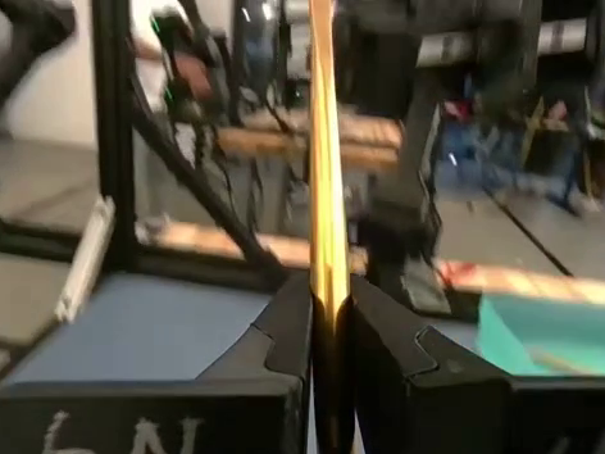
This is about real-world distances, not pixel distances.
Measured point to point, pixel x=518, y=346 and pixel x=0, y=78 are 71.6 cm apart.
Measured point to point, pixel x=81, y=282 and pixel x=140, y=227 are 10.7 cm apart.
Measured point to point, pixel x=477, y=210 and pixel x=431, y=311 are 357.5 cm apart.
